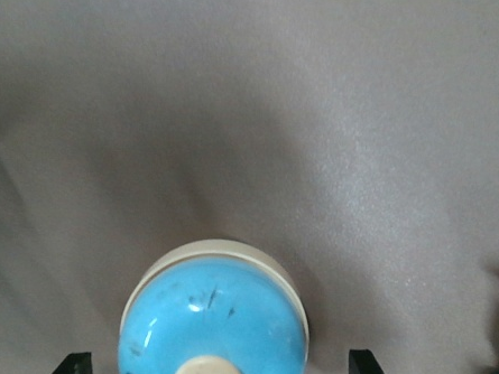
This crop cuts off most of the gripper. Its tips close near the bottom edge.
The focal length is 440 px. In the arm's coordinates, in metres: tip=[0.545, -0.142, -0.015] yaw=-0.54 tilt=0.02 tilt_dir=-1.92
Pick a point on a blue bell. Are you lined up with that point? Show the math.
Blue bell: at (213, 343)
Going straight down, the gripper lands at: (220, 358)
Offset right in the image ≈ 0.002 m
Offset up in the image ≈ 0.028 m
Image right, in the arm's axes = (cos(yaw), sin(yaw)) = (cos(-0.54), sin(-0.54)) = (0.858, -0.514)
Image up, in the arm's axes = (-sin(yaw), cos(yaw)) = (0.514, 0.858)
Move = offset right × image right + offset up × image up = 0.002 × (0.858, -0.514) + 0.028 × (0.514, 0.858) = (0.016, 0.023) m
Goal = tip + move = (0.545, -0.142) + (0.016, 0.023) = (0.561, -0.119) m
Length of the move = √(0.016² + 0.023²) = 0.028 m
Lined up (within 0.02 m)? 0.028 ≥ 0.02, so no
